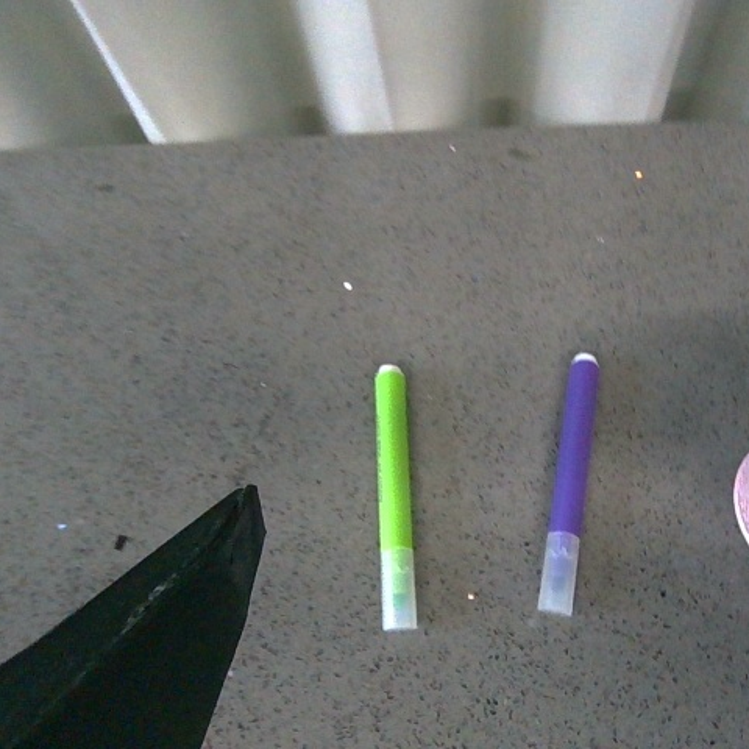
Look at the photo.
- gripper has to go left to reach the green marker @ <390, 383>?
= yes
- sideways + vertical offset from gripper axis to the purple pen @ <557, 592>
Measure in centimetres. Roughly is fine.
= right by 4, down by 15
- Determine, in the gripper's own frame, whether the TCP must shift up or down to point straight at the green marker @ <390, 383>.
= down
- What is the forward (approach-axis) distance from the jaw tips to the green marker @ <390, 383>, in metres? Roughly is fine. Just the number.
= 0.21
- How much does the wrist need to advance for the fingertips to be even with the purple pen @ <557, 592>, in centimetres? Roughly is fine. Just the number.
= 12
